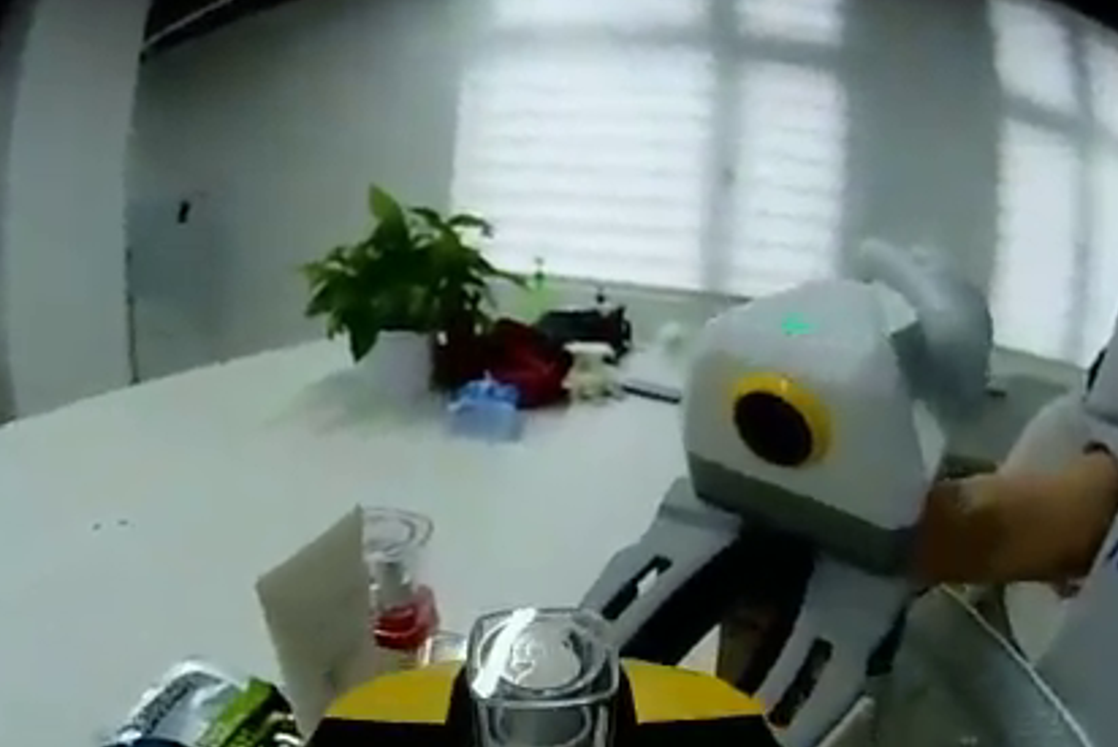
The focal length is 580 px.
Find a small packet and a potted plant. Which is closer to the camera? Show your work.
Small packet: at (204, 737), depth ~ 27.5 cm
Potted plant: at (408, 289), depth ~ 91.1 cm
Depths: 27.5 < 91.1
Closer: small packet
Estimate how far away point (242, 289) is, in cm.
272.9
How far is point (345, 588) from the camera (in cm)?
19.0
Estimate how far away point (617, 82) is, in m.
2.067
